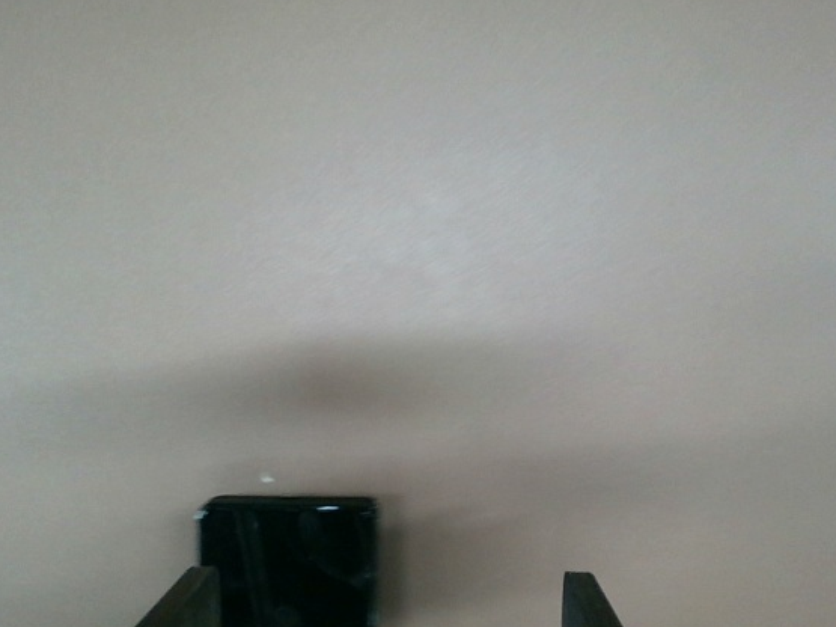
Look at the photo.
**whats the distance to the black phone from the gripper fingers**
8.1 centimeters

